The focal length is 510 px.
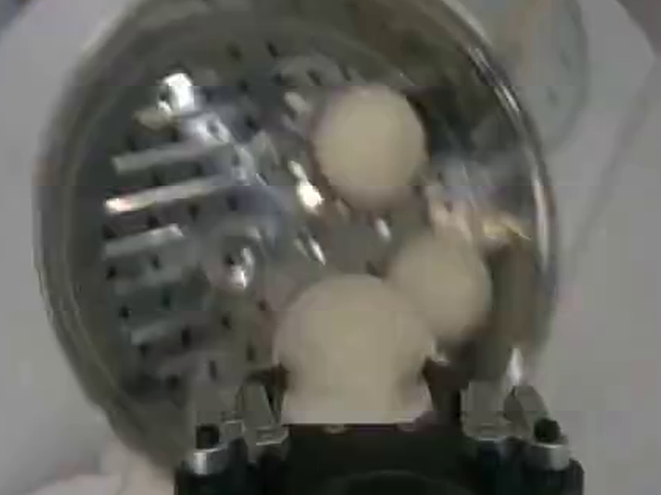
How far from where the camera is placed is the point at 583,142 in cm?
65.1

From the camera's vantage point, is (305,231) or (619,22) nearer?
(305,231)

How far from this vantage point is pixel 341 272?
13.33 inches

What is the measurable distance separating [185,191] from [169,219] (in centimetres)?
1.9

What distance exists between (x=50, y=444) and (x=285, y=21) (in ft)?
1.19

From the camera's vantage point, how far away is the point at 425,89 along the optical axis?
0.35 metres

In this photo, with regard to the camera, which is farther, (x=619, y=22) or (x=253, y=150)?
(x=619, y=22)

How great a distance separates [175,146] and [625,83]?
2.136 ft

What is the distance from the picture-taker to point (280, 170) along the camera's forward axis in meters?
0.33

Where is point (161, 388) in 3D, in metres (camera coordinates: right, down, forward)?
(-0.096, 0.080, 0.289)

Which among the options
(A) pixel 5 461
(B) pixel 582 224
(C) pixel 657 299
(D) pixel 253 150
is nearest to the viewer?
(D) pixel 253 150

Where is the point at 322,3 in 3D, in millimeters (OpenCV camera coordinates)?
(-5, -148, 311)

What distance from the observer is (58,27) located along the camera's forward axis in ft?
1.42

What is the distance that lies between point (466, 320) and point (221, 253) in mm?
164

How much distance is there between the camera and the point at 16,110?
41.4cm

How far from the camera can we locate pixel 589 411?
1.659 ft

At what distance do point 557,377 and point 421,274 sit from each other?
322 mm

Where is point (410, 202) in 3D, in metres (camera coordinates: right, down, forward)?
(0.057, -0.032, 0.364)

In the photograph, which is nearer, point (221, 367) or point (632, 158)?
point (221, 367)

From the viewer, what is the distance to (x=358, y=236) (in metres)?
0.34

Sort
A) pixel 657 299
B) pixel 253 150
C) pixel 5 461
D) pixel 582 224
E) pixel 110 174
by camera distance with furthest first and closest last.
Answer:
pixel 582 224 > pixel 657 299 > pixel 5 461 > pixel 253 150 > pixel 110 174

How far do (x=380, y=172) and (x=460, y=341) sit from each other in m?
0.13

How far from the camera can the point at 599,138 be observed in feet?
2.18
